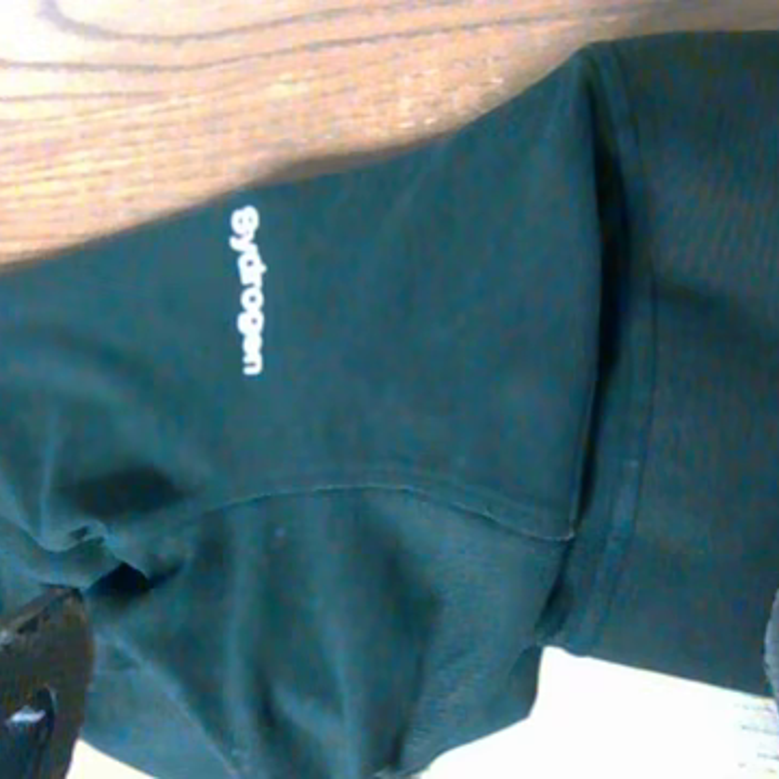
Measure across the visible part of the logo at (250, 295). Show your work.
Actual span: about 6.4 cm
Edge pixels: (243, 208), (257, 375)
Span in pixels = sqrt((257 - 243)^2 + (375 - 208)^2) = 168 px
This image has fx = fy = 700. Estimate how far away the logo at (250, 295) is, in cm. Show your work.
Depth = focal length * actual span / span in pixels = 700 * 6.4 / 168 = 26.7 cm
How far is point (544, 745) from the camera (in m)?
0.25
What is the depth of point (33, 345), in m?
0.32
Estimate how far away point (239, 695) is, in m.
0.27
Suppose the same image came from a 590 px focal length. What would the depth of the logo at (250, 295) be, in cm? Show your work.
Depth = focal length * actual span / span in pixels = 590 * 6.4 / 168 = 22.5 cm
